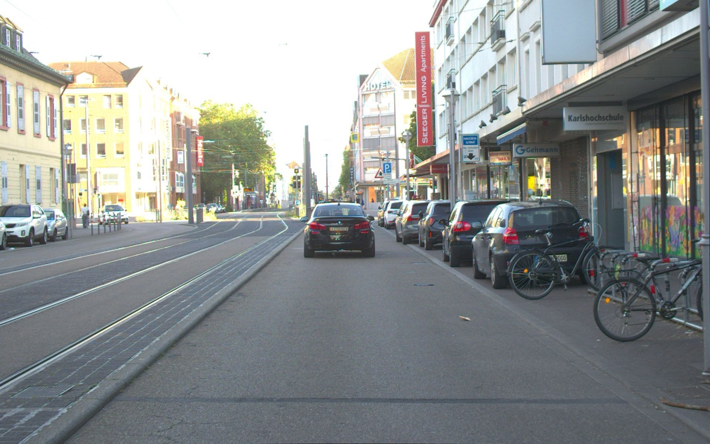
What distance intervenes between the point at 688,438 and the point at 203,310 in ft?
31.9

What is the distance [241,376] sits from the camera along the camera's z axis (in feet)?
37.1

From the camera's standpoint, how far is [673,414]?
29.8 ft

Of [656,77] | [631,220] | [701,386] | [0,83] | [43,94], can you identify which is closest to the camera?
[701,386]

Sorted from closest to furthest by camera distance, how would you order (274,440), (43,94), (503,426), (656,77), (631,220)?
(274,440) < (503,426) < (656,77) < (631,220) < (43,94)

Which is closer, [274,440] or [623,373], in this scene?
[274,440]

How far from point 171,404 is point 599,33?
886 inches

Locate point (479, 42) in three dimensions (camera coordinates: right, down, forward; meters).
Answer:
(6.33, -8.65, 63.03)

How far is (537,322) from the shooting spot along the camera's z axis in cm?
1588

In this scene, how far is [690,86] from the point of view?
2324 centimetres

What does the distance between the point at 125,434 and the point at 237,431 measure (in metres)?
0.74

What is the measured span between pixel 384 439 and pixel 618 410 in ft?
6.84

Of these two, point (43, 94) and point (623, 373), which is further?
point (43, 94)

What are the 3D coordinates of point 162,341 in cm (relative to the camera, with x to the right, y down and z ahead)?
(-200, 129, 1332)

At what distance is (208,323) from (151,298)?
14.2 ft

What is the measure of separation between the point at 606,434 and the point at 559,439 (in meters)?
0.44

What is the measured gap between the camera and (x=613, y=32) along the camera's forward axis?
29974 millimetres

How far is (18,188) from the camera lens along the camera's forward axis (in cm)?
6304

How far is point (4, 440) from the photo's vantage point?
7.81 m

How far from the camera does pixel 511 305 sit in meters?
18.5

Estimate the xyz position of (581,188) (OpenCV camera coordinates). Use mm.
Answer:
(6269, -798, 34682)

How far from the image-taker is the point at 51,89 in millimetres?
70528
